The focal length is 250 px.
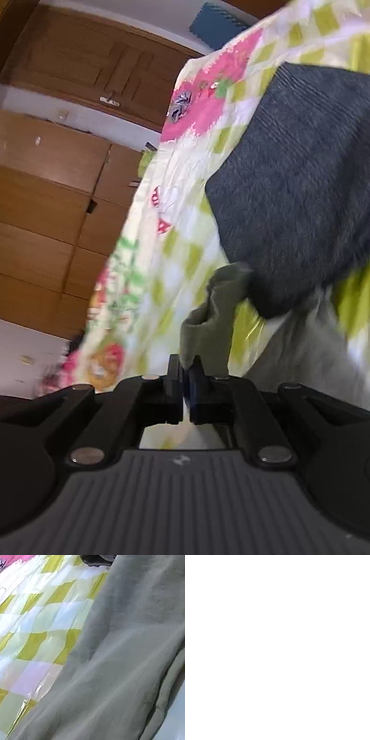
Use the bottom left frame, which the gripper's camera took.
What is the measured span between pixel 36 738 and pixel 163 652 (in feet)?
0.405

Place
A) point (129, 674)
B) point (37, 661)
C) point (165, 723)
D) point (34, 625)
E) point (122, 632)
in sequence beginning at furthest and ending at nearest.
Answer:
point (34, 625)
point (37, 661)
point (122, 632)
point (129, 674)
point (165, 723)

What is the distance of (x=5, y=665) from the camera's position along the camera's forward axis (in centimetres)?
42.0

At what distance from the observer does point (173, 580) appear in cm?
20.8

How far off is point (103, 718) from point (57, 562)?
0.471m

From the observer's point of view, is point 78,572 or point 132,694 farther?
point 78,572

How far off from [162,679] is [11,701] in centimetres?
23.1

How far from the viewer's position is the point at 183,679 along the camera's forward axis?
17.7 centimetres

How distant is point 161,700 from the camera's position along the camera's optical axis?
6.74 inches

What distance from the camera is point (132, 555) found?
0.734ft

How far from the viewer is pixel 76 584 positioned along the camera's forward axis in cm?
43.4

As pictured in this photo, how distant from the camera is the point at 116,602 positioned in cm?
23.0

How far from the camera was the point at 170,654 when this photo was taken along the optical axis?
0.604 ft

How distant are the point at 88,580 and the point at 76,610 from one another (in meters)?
0.072

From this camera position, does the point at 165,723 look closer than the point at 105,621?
Yes

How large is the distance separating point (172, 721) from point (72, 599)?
29.2cm

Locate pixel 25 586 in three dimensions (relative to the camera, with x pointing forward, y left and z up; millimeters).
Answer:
(608, 166, 158)

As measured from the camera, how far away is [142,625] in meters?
0.210

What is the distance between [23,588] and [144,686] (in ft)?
1.685

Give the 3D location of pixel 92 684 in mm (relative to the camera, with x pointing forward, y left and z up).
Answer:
(200, 0, -29)

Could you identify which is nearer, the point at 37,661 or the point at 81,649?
the point at 81,649

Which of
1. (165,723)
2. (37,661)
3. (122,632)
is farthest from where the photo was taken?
(37,661)

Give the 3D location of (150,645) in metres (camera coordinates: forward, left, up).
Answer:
(0.194, -0.045, 0.002)
